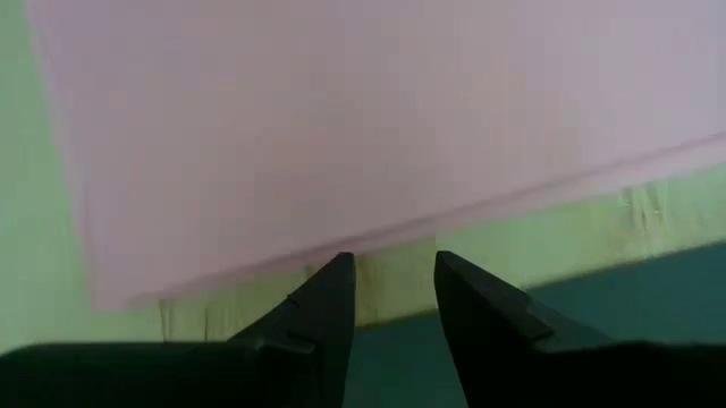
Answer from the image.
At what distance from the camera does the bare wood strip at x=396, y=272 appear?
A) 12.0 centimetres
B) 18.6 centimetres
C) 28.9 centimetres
A
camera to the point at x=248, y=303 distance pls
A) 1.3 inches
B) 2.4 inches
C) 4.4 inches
C
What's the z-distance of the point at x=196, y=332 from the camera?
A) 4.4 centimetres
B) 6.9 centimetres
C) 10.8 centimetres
C
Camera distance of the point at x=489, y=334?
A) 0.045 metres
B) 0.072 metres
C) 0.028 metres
B
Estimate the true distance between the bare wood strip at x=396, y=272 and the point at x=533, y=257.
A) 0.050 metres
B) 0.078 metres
A
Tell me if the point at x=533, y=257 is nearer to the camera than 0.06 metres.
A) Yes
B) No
B
